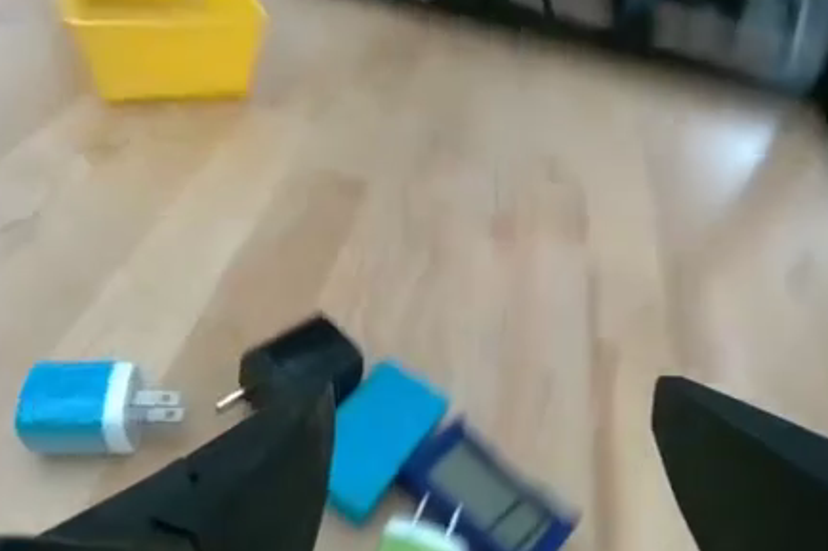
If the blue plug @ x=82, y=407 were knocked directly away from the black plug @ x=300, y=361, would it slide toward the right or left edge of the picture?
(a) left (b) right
(a)
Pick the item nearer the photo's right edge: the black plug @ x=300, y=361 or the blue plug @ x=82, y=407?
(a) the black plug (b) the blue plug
(a)
